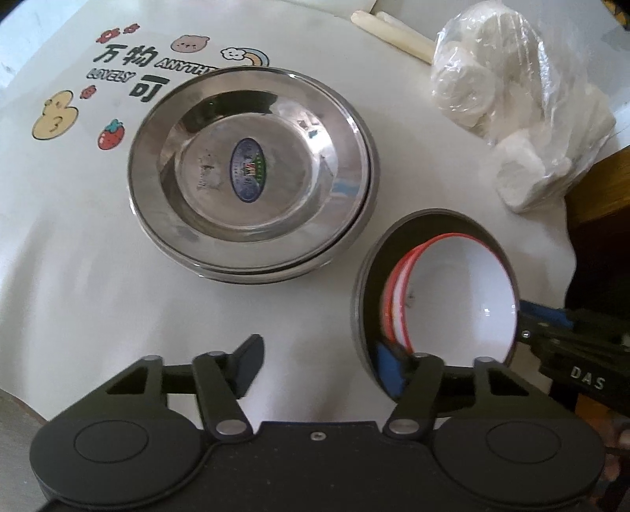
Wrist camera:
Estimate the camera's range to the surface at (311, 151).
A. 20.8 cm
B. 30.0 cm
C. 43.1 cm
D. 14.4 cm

A

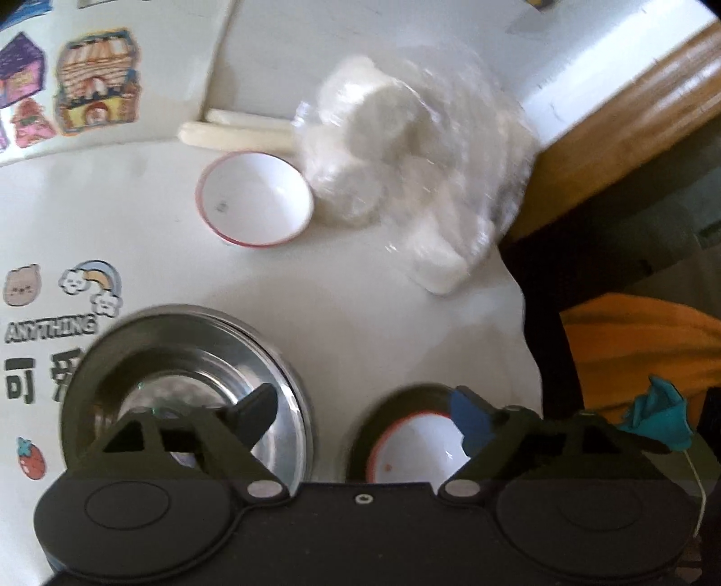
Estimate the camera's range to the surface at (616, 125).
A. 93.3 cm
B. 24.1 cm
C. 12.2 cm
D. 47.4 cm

B

